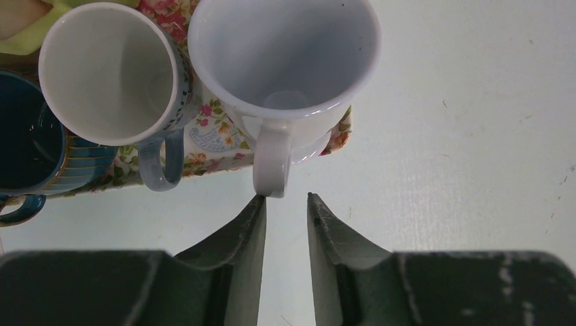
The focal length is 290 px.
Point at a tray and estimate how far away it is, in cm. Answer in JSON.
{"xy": [217, 149], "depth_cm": 23.6}
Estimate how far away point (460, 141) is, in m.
0.237
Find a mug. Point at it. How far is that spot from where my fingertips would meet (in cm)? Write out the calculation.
Where the fingertips would meet: pixel (286, 200), depth ≈ 14.9 cm
Mug: pixel (117, 79), depth ≈ 19.1 cm
Ahead = object depth - fingertip depth = 19.1 - 14.9 = 4.2 cm
Right of the fingertips ≈ -11.2 cm
Down from the fingertips ≈ -7.4 cm
Straight-line distance = sqrt(ahead^2 + right^2 + down^2) = sqrt(4.2^2 + (-11.2)^2 + (-7.4)^2) = 14.1 cm
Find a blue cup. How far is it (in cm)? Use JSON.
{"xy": [39, 145], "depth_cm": 22.2}
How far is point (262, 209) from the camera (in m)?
0.121
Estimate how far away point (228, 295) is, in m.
0.055
